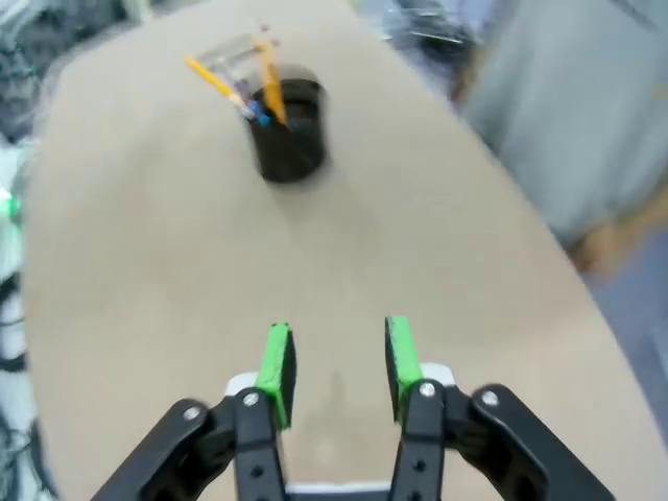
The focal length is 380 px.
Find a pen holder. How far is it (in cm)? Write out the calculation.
Pixel: (290, 148)
Edge pixels: (251, 133), (322, 128)
Size in the image = sqrt((322 - 251)^2 + (133 - 128)^2) = 71 px
Physical size ≈ 6.9 cm
Depth = focal length * physical size / size in the image = 380 * 6.9 / 71 = 36.9 cm
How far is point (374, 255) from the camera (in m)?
0.36
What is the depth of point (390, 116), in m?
0.44
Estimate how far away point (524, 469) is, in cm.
7.7
